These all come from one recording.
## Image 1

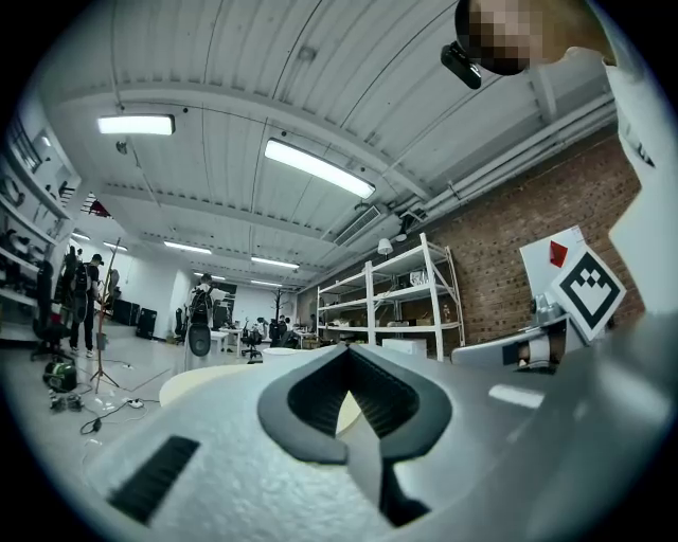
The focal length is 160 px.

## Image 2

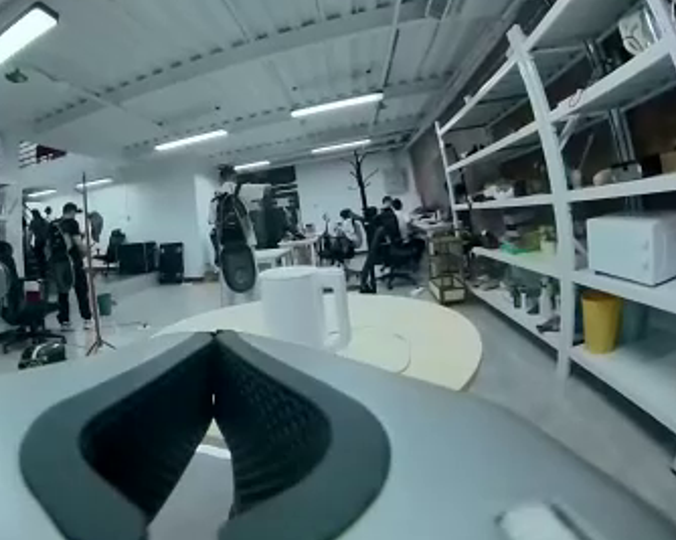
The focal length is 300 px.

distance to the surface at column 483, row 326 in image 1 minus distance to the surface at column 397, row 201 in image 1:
-3 feet
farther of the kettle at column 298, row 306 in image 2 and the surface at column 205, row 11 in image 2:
The surface at column 205, row 11 in image 2
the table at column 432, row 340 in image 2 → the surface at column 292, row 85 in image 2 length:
12 feet
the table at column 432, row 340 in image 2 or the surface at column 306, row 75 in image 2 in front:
The table at column 432, row 340 in image 2
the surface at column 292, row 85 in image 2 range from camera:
11 feet
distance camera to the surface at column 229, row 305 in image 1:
15 feet
